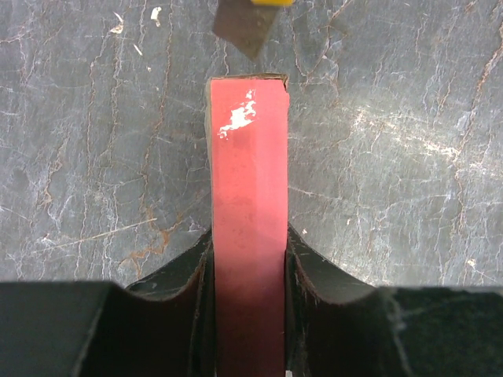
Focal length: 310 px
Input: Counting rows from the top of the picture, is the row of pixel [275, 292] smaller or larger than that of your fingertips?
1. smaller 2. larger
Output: 2.
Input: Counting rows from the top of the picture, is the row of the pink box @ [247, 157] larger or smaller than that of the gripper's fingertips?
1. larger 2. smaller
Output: 2.
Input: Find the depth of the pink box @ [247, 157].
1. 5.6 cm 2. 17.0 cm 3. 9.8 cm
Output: 3.
